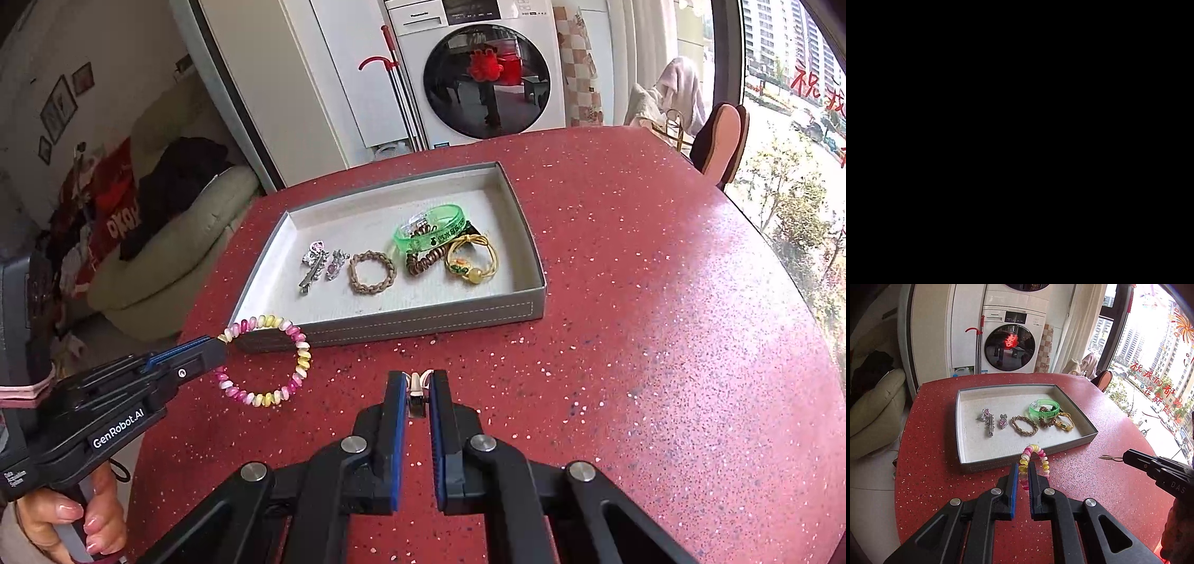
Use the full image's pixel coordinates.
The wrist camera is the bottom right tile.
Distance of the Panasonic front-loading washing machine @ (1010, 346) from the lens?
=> 107.0 cm
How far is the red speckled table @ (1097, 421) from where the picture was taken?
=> 36.7 cm
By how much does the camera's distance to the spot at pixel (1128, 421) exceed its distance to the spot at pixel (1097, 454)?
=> 14.1 cm
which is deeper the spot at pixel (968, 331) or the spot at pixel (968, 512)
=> the spot at pixel (968, 331)
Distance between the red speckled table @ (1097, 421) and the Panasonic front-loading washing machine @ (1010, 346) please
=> 110.4 cm
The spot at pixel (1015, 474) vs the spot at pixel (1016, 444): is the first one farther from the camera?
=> no
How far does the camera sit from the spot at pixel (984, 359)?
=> 107.5 cm
